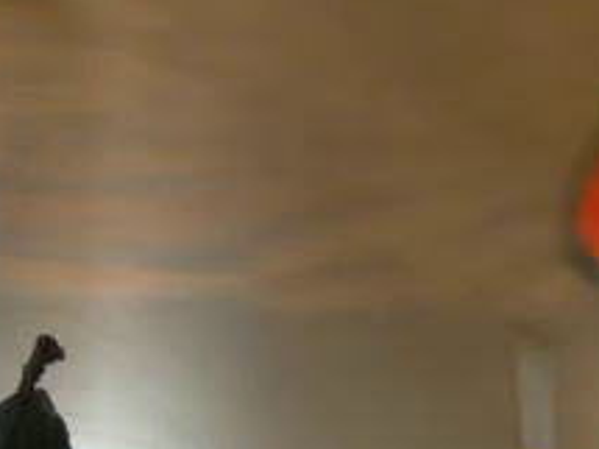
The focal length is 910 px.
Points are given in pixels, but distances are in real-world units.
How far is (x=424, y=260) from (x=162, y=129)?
122mm

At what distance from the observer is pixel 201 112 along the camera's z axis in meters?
0.37

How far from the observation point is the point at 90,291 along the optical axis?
382 millimetres

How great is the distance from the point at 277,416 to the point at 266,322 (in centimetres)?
4.0

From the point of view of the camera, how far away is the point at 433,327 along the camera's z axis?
0.39 metres

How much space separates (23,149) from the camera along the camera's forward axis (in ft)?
1.23

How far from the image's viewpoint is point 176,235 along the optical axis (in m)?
0.38

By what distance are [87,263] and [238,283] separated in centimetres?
6.2

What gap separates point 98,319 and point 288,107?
11.7 cm

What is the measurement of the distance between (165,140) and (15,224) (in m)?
0.07

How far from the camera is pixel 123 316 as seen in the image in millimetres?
384

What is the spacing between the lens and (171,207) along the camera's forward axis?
0.38 metres

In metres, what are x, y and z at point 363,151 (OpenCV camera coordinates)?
(0.027, -0.031, 0.377)

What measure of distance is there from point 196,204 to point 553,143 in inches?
6.00

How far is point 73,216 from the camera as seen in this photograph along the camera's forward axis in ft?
1.24

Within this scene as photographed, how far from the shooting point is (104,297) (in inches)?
15.07

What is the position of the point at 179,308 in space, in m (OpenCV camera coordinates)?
(-0.049, 0.033, 0.384)

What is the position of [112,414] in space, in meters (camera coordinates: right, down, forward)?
(-0.076, 0.077, 0.389)
